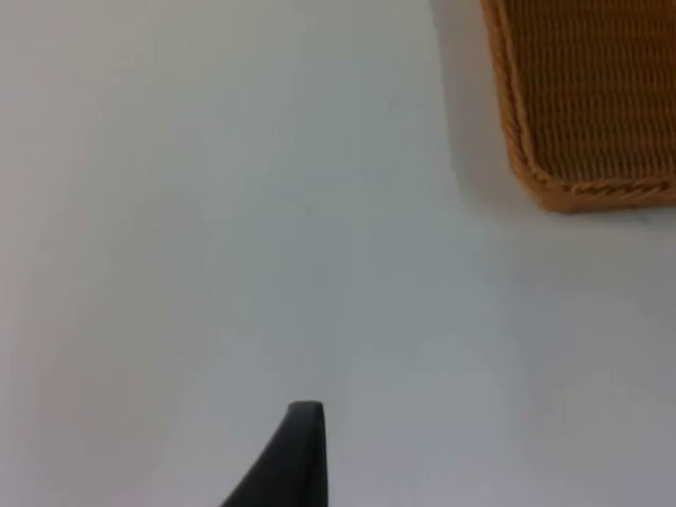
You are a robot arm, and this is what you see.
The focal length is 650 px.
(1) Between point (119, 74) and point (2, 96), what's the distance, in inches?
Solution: 3.3 inches
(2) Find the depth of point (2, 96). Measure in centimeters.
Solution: 46.9 centimeters
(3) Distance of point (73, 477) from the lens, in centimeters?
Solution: 36.4 centimeters
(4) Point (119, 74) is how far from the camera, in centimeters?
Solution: 48.1 centimeters
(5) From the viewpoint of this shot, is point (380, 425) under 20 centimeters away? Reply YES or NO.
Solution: NO
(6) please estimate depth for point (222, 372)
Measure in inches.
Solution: 15.4 inches
